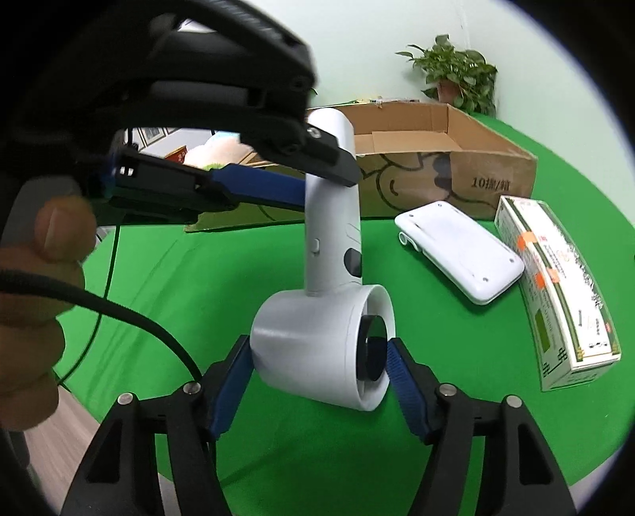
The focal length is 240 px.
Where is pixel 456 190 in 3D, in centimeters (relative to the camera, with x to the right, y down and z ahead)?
(12.2, -7.3, 18.2)

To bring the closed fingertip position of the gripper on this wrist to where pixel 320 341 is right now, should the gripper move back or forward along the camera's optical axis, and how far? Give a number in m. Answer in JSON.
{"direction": "back", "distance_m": 0.037}

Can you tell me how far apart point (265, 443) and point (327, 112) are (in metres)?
0.208

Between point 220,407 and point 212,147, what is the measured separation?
27.6cm

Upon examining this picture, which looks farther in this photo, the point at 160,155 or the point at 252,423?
the point at 160,155

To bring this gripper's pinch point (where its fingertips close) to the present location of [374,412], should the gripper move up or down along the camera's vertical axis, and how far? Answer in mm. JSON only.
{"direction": "down", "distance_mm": 36}

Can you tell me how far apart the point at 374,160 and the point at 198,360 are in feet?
0.662

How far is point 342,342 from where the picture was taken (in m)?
0.088

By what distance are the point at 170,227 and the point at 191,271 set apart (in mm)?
133

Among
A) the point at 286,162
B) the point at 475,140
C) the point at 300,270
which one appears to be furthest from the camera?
the point at 475,140

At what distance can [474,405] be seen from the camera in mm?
66

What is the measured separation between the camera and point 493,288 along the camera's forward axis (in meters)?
0.120

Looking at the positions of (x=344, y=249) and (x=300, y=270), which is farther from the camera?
(x=300, y=270)

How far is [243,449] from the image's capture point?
0.340 ft

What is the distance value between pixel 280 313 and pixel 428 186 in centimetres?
16.5

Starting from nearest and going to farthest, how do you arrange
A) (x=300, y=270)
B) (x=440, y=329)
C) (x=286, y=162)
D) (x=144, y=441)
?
(x=144, y=441) → (x=286, y=162) → (x=440, y=329) → (x=300, y=270)

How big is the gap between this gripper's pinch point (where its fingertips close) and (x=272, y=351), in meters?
0.036

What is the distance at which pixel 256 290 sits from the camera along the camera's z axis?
0.600 feet

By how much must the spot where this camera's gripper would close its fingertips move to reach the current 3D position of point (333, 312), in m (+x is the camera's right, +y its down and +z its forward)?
(0.004, -0.021, -0.032)

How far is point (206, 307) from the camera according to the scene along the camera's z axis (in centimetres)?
17.9

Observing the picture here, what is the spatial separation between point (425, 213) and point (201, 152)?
0.815 ft

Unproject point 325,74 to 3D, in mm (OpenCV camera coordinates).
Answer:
(28, -932, 858)

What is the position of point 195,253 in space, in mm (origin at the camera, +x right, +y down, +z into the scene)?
(-133, -21, 236)

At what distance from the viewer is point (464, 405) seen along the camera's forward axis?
0.062 metres

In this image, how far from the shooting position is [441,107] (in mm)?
347

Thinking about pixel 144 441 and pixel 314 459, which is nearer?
pixel 144 441

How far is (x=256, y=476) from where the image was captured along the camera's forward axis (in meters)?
0.092
